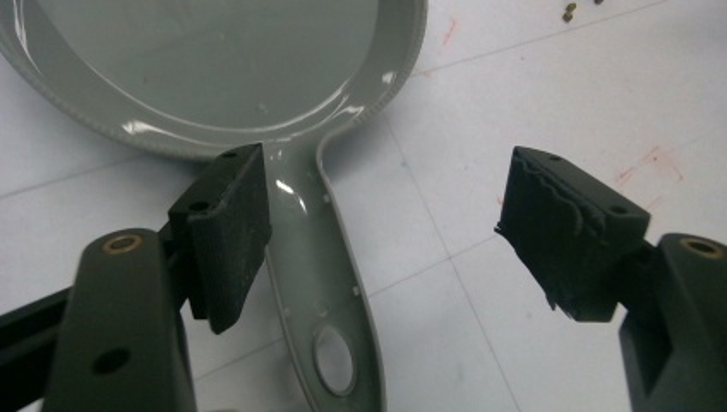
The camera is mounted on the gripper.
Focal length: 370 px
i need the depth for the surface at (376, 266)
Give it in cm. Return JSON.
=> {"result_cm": 16.6}
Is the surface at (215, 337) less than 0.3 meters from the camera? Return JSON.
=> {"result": true}
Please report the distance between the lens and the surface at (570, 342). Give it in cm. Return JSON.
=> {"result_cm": 17.8}
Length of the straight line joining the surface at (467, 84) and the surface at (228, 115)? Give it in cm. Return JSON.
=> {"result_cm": 12.3}
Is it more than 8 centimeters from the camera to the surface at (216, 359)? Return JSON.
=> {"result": true}
